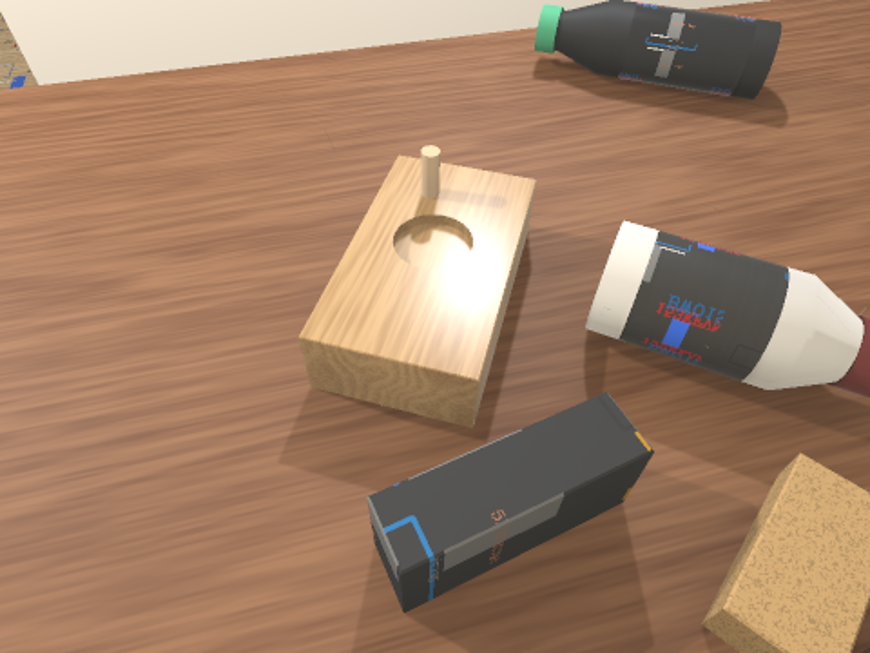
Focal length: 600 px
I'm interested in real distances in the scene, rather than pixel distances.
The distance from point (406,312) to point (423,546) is 3.8 in.
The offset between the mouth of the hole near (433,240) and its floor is 0.2 in.
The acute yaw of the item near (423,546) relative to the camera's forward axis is 63°.
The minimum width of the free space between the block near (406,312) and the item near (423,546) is 1.1 in.
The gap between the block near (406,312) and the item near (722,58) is 6.5 in.
